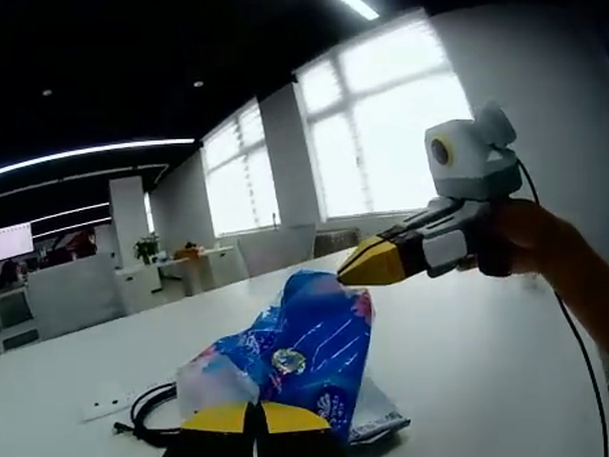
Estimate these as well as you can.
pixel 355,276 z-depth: 200mm.
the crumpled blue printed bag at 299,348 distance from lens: 142mm.
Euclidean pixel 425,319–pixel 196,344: 469mm.
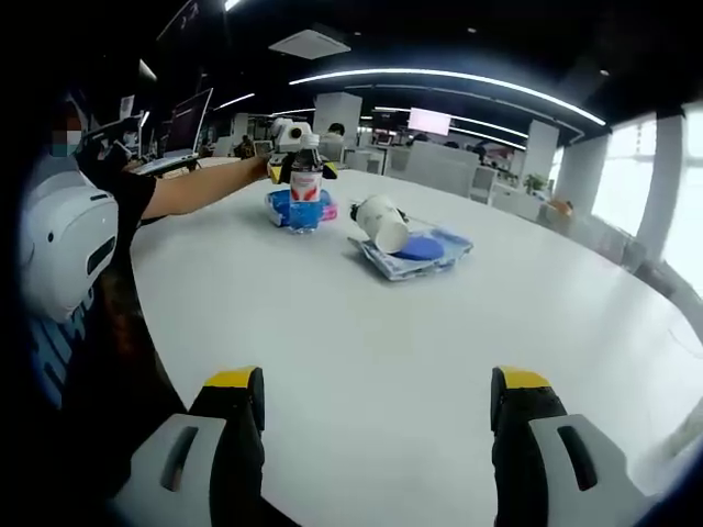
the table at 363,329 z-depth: 233mm.
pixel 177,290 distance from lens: 231mm.
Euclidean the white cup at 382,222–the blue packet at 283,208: 214mm.
